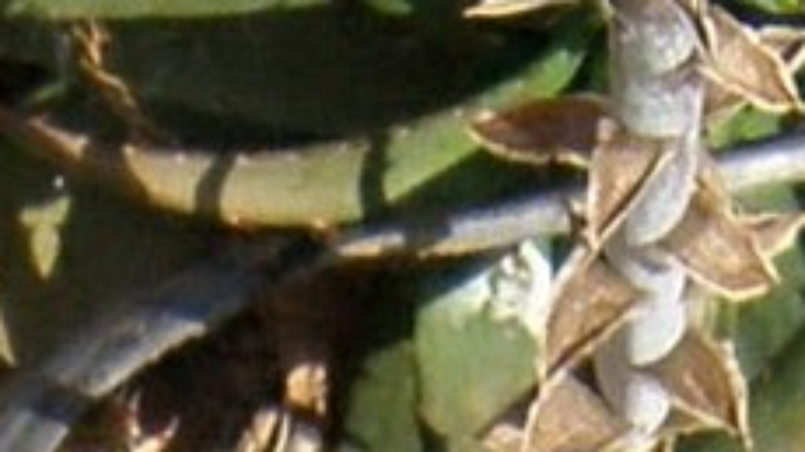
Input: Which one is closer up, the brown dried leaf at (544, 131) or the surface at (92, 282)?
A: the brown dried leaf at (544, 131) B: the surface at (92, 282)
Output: A
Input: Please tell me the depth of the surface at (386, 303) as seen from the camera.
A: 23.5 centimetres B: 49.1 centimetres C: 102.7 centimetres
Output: C
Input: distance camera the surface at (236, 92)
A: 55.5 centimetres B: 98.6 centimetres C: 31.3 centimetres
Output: B
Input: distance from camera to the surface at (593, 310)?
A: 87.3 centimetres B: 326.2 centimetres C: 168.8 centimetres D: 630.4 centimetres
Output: A
